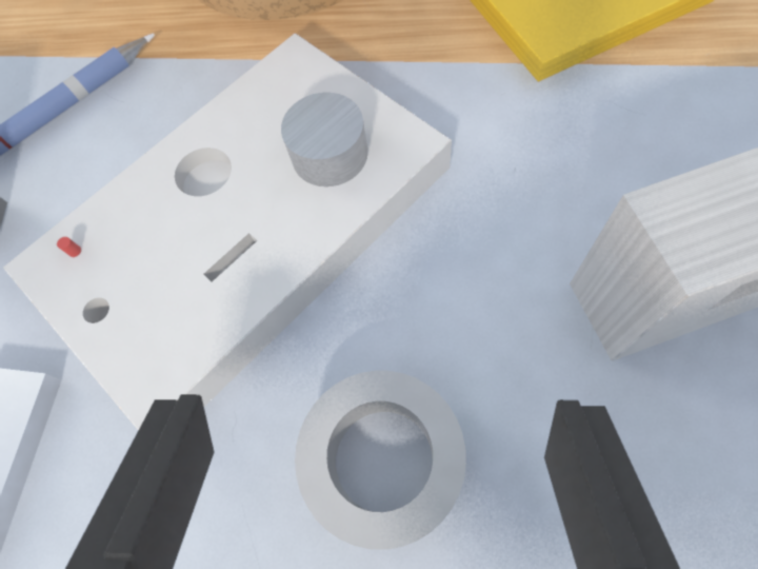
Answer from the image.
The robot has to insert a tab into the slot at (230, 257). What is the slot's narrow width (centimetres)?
0.5cm.

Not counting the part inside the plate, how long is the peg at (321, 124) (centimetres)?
1.7cm.

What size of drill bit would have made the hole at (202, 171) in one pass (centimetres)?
2.3cm.

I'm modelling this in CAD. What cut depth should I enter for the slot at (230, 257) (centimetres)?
0.7cm.

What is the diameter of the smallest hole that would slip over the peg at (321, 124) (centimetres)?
3.0cm.

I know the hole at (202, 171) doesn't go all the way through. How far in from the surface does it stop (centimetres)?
0.8cm.

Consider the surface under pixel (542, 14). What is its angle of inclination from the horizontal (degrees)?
0 degrees.

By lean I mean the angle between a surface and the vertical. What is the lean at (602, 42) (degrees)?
1 degree.

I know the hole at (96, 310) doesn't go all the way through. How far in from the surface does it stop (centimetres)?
1.0cm.

